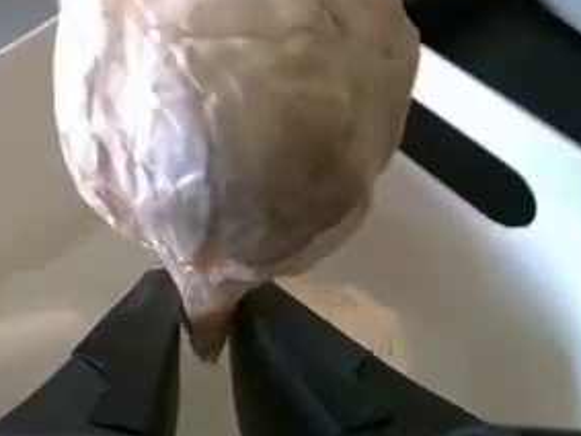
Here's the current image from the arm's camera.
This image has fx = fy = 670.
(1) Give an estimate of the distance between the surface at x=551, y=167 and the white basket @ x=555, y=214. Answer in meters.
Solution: 0.012 meters
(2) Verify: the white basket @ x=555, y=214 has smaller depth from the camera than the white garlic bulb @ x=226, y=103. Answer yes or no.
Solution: no
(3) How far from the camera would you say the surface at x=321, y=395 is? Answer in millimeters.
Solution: 68 millimeters
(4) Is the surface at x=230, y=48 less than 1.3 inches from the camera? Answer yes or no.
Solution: no
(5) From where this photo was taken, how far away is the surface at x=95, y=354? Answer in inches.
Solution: 2.8 inches
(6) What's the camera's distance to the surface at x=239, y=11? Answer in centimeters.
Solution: 7.5 centimeters
